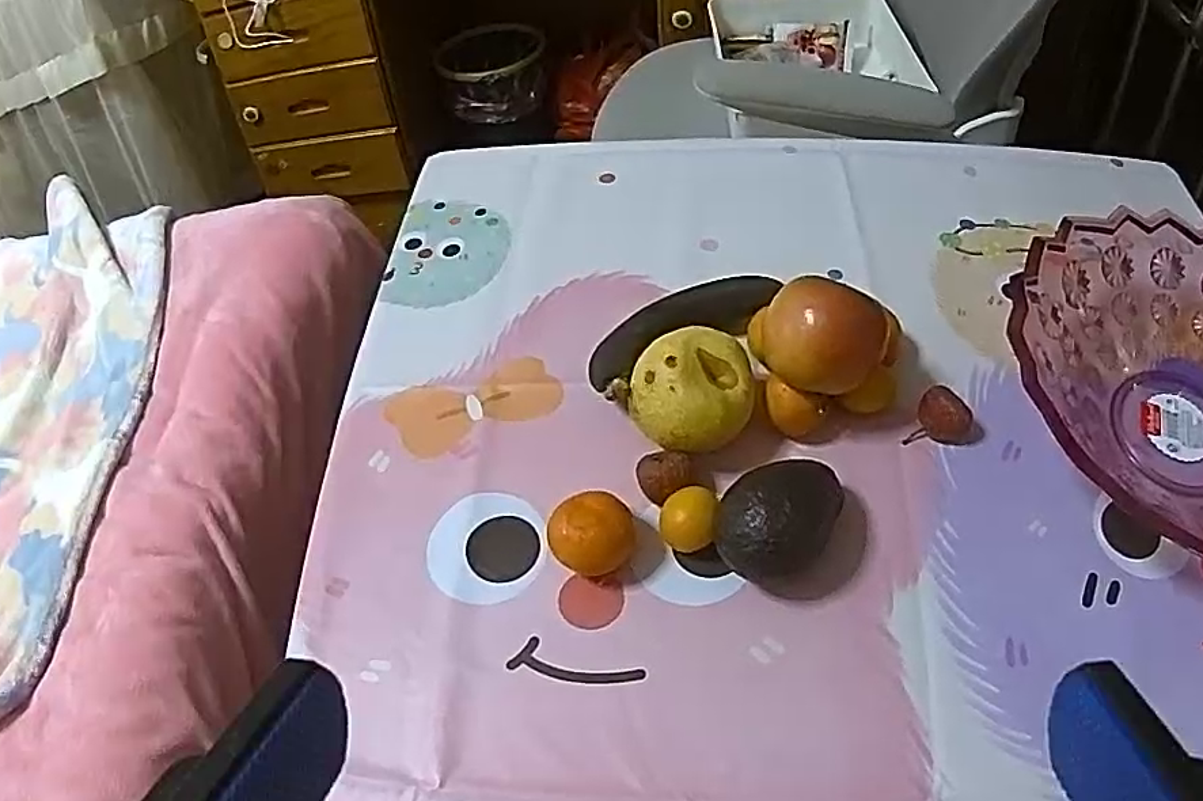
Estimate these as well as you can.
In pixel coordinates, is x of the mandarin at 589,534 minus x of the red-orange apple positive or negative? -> Negative
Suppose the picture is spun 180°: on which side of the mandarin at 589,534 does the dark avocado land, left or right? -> Left
